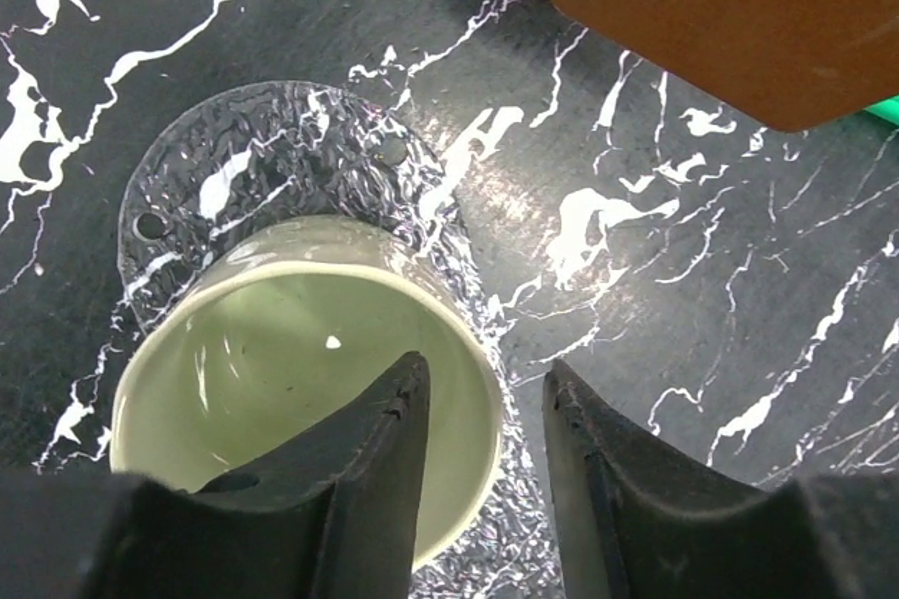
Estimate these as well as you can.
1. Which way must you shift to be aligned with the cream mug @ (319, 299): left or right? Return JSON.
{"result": "left"}
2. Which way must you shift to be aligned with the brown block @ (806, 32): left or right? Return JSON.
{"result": "right"}
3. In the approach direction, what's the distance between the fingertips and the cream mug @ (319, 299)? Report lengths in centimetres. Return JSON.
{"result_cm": 5.5}
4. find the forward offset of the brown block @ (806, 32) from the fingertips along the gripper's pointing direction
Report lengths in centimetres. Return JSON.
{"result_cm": 4.2}
